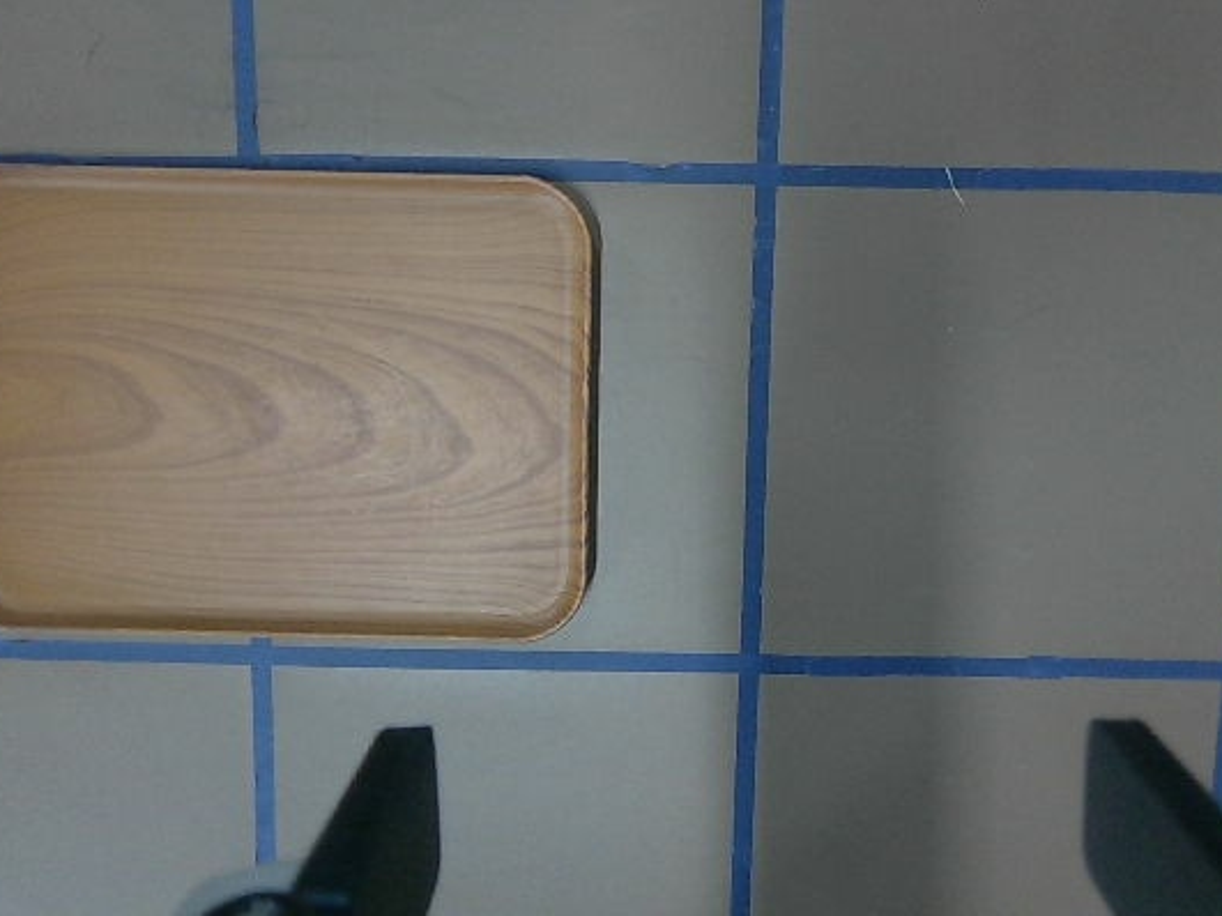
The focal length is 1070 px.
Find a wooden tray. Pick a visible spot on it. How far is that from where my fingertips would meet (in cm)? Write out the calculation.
Where the fingertips would meet: pixel (754, 750), depth: about 16.0 cm
Wooden tray: pixel (247, 399), depth: about 51.4 cm
Ahead = object depth - fingertip depth = 51.4 - 16.0 = 35.4 cm
Right of the fingertips: about -21.7 cm
Down from the fingertips: about -4.2 cm
Total distance = sqrt(ahead^2 + right^2 + down^2) = sqrt(35.4^2 + (-21.7)^2 + (-4.2)^2) = 41.7 cm
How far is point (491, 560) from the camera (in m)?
0.524
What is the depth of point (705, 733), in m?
0.536
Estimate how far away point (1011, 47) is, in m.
0.496
